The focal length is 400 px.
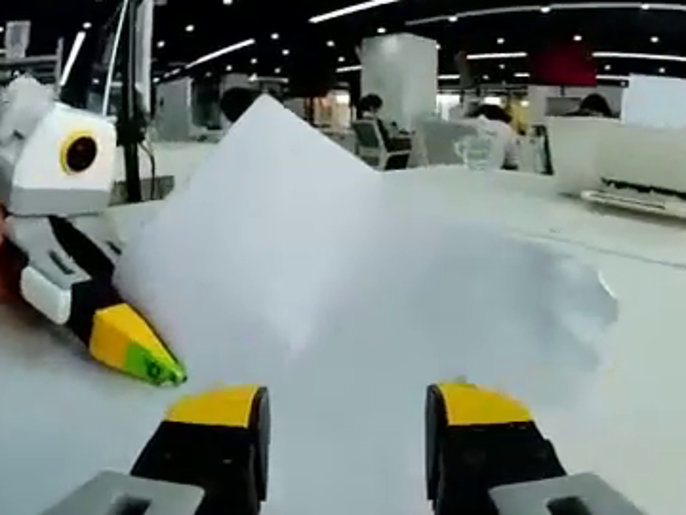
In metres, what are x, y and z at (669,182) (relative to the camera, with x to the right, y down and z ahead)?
(0.557, -0.107, 0.508)

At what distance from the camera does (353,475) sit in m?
0.128

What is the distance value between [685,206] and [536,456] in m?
0.660

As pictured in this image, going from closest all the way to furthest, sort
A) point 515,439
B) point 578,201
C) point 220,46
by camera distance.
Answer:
point 515,439, point 578,201, point 220,46

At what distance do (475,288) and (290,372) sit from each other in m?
0.158

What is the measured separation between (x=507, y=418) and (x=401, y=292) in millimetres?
198

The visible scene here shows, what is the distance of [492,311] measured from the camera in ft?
0.811

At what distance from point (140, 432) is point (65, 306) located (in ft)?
0.232

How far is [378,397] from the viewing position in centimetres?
17.2

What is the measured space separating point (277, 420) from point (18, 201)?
173 millimetres

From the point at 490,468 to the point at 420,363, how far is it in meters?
0.127

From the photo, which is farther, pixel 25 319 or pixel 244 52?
pixel 244 52

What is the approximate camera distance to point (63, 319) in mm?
160

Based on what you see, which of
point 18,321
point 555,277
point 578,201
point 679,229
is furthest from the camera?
point 578,201

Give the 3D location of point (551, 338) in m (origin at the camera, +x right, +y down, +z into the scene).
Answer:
(0.120, 0.050, 0.208)

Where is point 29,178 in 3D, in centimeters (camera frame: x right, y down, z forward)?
(-16.7, -3.6, 16.3)

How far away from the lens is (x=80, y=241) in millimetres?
201

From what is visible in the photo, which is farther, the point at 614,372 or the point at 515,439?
the point at 614,372

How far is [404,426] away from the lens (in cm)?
15.3

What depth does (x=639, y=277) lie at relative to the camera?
0.279m

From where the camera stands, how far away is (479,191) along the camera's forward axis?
2.210ft

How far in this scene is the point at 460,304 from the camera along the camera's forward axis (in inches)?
10.24
